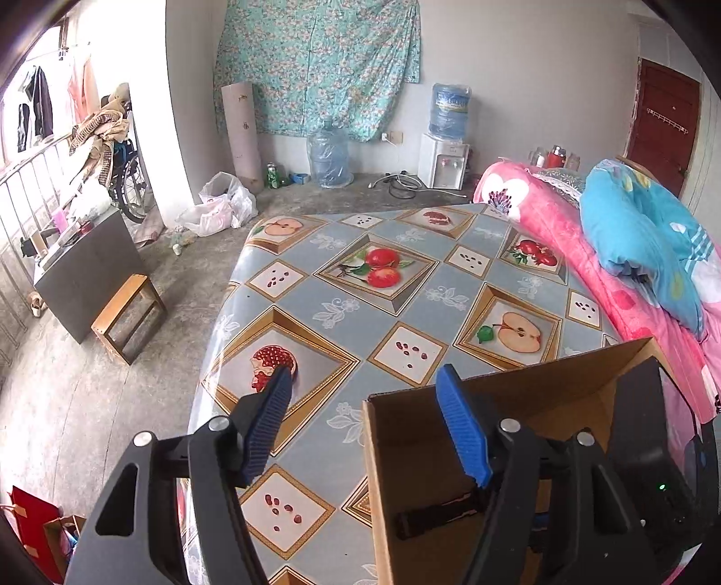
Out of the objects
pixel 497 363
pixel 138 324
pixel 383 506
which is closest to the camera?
pixel 383 506

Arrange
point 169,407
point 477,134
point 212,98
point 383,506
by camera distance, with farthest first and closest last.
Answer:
1. point 477,134
2. point 212,98
3. point 169,407
4. point 383,506

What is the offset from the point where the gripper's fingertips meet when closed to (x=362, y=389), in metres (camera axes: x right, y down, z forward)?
(0.001, 0.049, 0.130)

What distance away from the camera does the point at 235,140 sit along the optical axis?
1.378 m

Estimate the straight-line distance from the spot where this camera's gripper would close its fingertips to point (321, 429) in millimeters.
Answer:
132

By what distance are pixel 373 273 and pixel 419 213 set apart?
0.719 feet

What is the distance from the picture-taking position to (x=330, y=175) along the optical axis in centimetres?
167.1

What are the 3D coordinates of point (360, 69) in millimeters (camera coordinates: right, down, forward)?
(-4, -1491, 1293)

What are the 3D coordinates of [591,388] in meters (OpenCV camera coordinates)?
(0.249, 0.091, 0.212)

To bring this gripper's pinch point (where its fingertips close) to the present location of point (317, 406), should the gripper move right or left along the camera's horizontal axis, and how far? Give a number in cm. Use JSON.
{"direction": "left", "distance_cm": 4.1}

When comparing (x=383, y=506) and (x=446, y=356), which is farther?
(x=446, y=356)

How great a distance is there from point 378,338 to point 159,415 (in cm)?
78.6

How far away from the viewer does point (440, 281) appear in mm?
368

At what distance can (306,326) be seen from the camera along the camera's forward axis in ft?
1.021

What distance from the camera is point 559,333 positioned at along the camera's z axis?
30.1 cm

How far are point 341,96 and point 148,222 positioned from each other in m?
1.483

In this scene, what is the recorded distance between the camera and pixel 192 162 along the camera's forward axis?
120.3 cm

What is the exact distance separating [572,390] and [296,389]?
0.896 ft

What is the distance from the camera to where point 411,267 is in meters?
0.388

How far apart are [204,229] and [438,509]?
59.76 inches

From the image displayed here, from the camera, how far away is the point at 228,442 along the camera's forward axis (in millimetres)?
66

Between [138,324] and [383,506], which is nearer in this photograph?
[383,506]

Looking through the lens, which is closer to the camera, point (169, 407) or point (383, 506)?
point (383, 506)

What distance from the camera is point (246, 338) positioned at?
0.971ft

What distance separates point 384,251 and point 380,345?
172mm

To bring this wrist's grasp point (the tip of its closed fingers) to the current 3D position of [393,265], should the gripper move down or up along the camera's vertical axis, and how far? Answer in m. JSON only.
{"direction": "up", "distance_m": 0.089}

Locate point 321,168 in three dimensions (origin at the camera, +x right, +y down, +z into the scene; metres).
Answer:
(-0.254, -0.873, 1.623)
